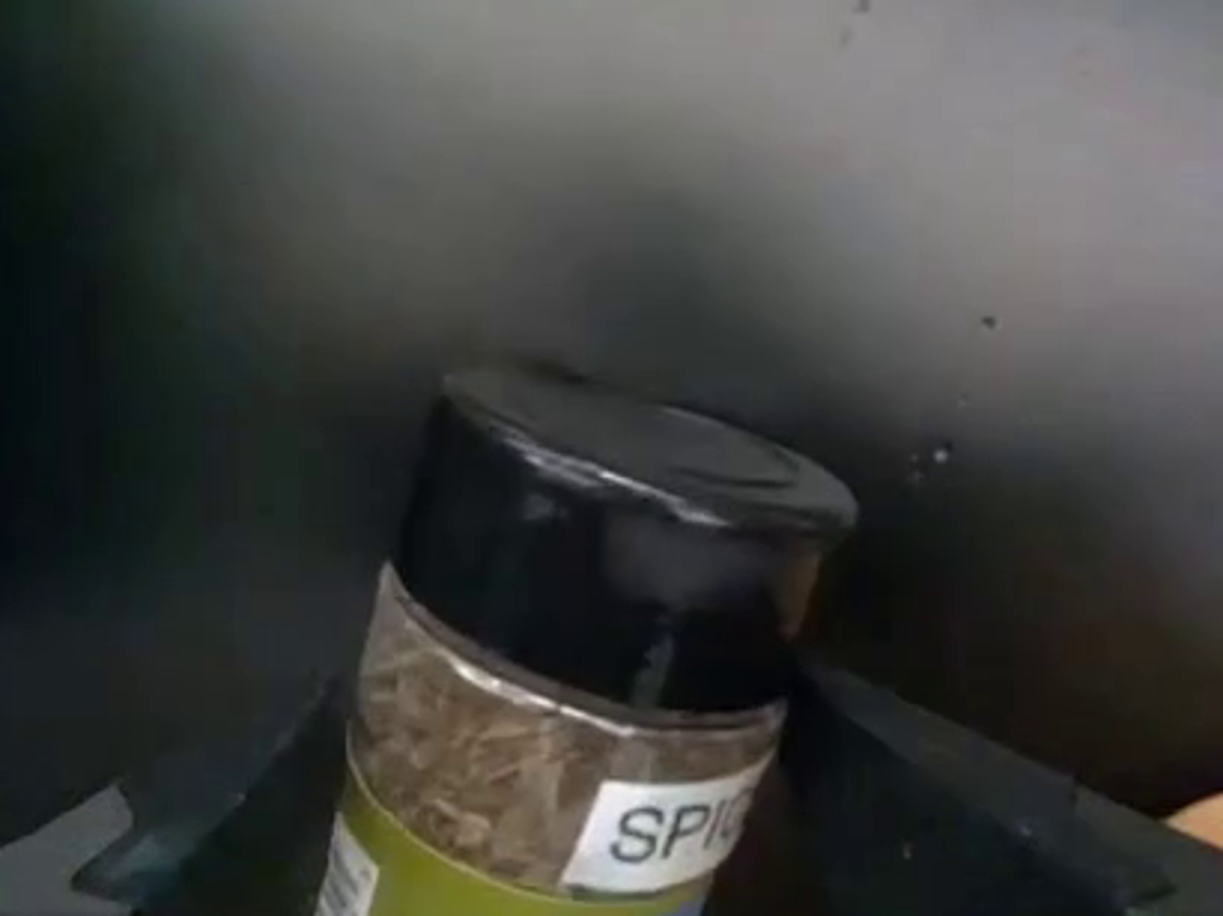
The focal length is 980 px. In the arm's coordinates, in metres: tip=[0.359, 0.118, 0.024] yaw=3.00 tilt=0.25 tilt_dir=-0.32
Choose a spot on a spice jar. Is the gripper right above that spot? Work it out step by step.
Spice jar: pixel (565, 744)
Where the gripper would land: (581, 703)
Gap right in the picture ≈ 0.002 m
Gap up in the picture ≈ 0.008 m (measured in the arm's xy plane; from this camera angle, the point appears below the landing spot)
Picture right, in the arm's axes = (cos(yaw), sin(yaw)) = (cos(3.00), sin(3.00)) = (-0.990, 0.141)
Picture up, in the arm's axes = (-sin(yaw), cos(yaw)) = (-0.141, -0.990)
Move = gap right × picture right + gap up × picture up = 0.002 × (-0.990, 0.141) + 0.008 × (-0.141, -0.990) = (-0.003, -0.008) m
Goal = tip + move = (0.359, 0.118) + (-0.003, -0.008) = (0.356, 0.110) m
Distance to move = √((-0.003)² + (-0.008)²) = 0.009 m
Lined up (within 0.02 m)? 0.009 < 0.02, so yes
